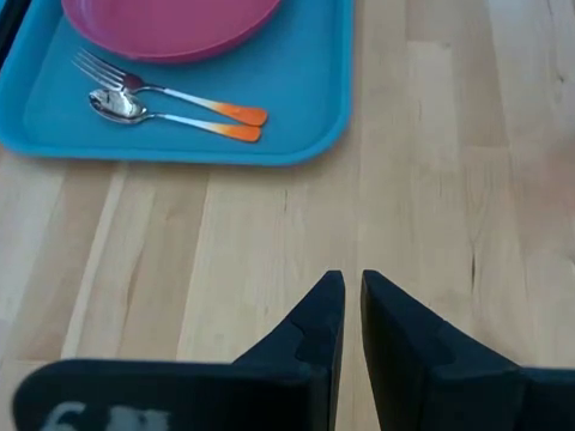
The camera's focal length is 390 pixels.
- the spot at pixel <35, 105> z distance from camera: 41.4 cm
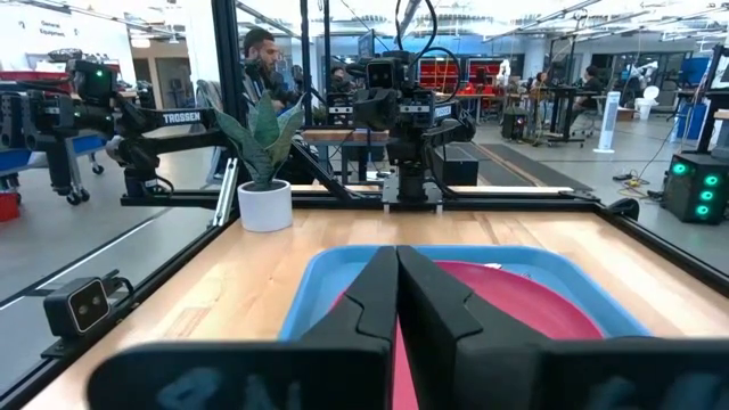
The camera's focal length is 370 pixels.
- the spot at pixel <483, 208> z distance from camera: 76.6 cm
